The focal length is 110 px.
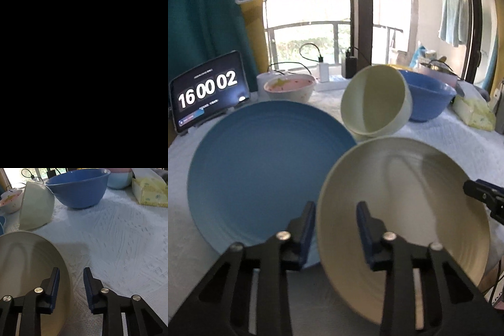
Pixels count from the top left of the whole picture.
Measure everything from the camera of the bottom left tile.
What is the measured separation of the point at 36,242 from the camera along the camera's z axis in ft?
0.52

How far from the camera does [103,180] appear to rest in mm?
178

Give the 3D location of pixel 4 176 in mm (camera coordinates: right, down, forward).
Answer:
(-384, -367, 309)

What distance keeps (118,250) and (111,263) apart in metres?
0.03

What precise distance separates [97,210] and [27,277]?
0.21 m

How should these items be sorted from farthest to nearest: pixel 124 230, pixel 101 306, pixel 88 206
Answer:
1. pixel 88 206
2. pixel 124 230
3. pixel 101 306

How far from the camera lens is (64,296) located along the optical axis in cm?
12.2

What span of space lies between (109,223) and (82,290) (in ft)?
0.46

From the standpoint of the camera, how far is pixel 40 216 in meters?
0.19

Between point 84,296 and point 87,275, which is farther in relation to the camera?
point 84,296

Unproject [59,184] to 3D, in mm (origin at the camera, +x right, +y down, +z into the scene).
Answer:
(-43, -127, 168)

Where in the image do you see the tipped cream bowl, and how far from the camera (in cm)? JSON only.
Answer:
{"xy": [36, 208], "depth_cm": 17.1}

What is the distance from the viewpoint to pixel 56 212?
264 mm

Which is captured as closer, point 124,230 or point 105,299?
point 105,299

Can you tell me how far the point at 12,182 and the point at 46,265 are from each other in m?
2.23

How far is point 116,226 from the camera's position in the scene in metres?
0.20

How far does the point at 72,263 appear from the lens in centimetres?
16.3

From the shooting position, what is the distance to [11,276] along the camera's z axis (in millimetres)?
148
